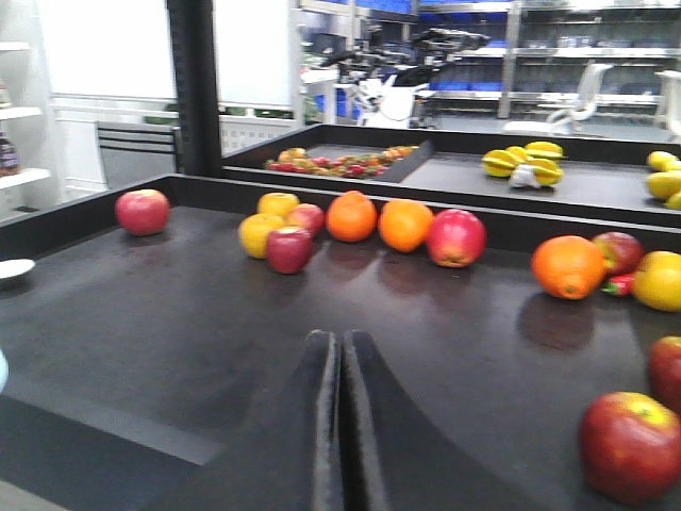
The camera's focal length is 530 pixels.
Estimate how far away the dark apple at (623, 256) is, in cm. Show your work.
True span: about 6.8 cm
Edge pixels: (611, 231), (631, 272)
Apparent span = sqrt((631 - 611)^2 + (272 - 231)^2) = 46 px
Distance = focal length * true span / apparent span = 530 * 6.8 / 46 = 78.3 cm
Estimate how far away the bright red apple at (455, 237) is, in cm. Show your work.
True span: about 9.4 cm
Edge pixels: (427, 237), (485, 237)
Apparent span = 485 - 427 = 58 px
Distance = focal length * true span / apparent span = 530 * 9.4 / 58 = 85.9 cm
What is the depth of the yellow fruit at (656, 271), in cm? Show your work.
True span: about 7.8 cm
Edge pixels: (656, 251), (656, 308)
Apparent span = 308 - 251 = 57 px
Distance = focal length * true span / apparent span = 530 * 7.8 / 57 = 72.5 cm
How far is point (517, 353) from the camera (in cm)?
63.9
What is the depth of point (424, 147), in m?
1.663
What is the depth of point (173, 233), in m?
1.042
